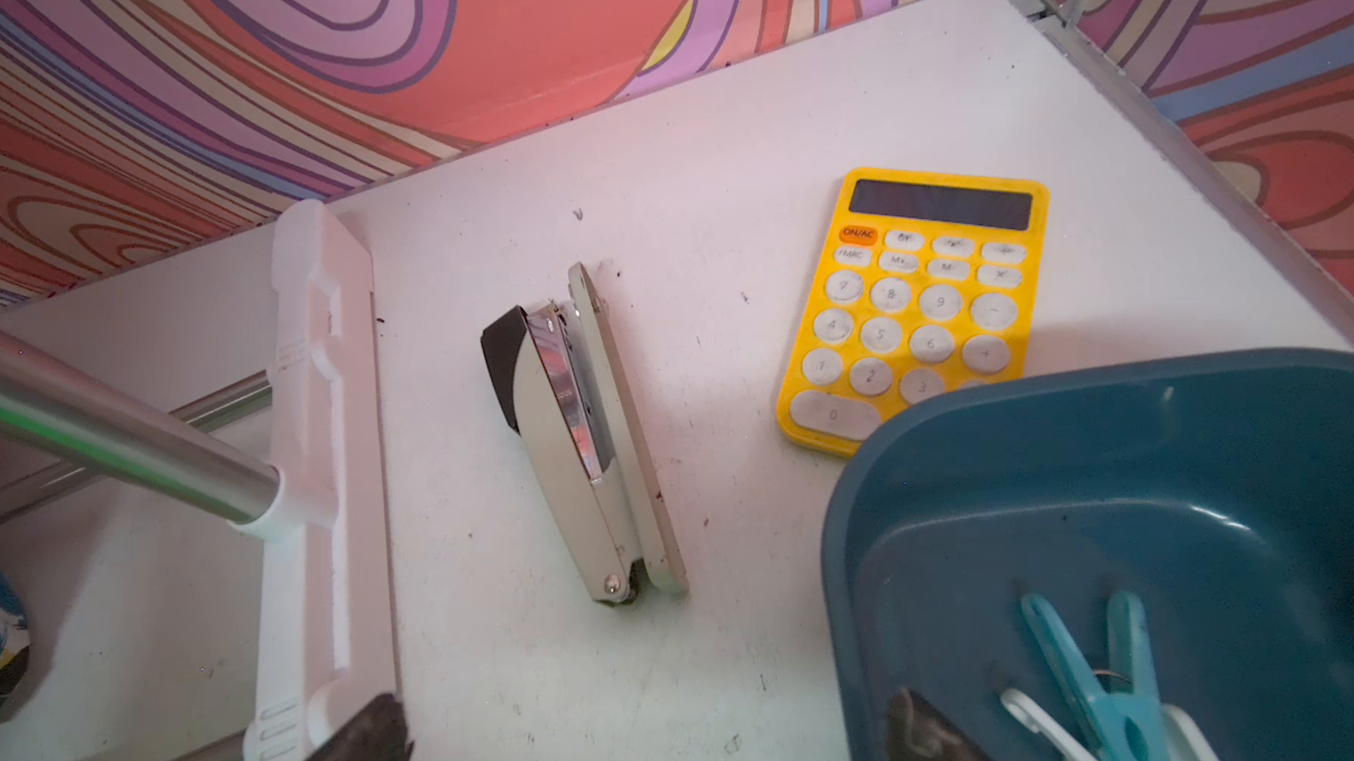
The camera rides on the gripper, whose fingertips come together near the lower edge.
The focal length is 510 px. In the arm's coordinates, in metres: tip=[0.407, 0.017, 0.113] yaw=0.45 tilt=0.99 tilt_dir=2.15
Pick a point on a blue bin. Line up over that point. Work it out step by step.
Blue bin: pixel (1040, 453)
Spot straight below the gripper: (699, 733)
Offset right in the image ≈ 0.118 m
Offset up in the image ≈ 0.074 m
Image right, in the arm's axes = (cos(yaw), sin(yaw)) = (cos(0.45), sin(0.45)) = (0.900, 0.435)
Image up, in the arm's axes = (-sin(yaw), cos(yaw)) = (-0.435, 0.900)
Move = offset right * image right + offset up * image up = 0.118 * (0.900, 0.435) + 0.074 * (-0.435, 0.900) = (0.074, 0.118) m
New position = tip + move = (0.407, 0.017) + (0.074, 0.118) = (0.481, 0.135) m
Distance to move = sqrt(0.074^2 + 0.118^2) = 0.139 m
Already lined up (within 0.02 m)? 0.139 >= 0.02, so no
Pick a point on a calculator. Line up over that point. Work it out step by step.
Calculator: pixel (931, 295)
Spot straight below the gripper: (699, 733)
Offset right in the image ≈ 0.110 m
Offset up in the image ≈ 0.154 m
Image right, in the arm's axes = (cos(yaw), sin(yaw)) = (cos(0.45), sin(0.45)) = (0.900, 0.435)
Image up, in the arm's axes = (-sin(yaw), cos(yaw)) = (-0.435, 0.900)
Move = offset right * image right + offset up * image up = 0.110 * (0.900, 0.435) + 0.154 * (-0.435, 0.900) = (0.032, 0.186) m
New position = tip + move = (0.407, 0.017) + (0.032, 0.186) = (0.439, 0.203) m
Distance to move = sqrt(0.032^2 + 0.186^2) = 0.189 m
Already lined up (within 0.02 m)? 0.189 >= 0.02, so no
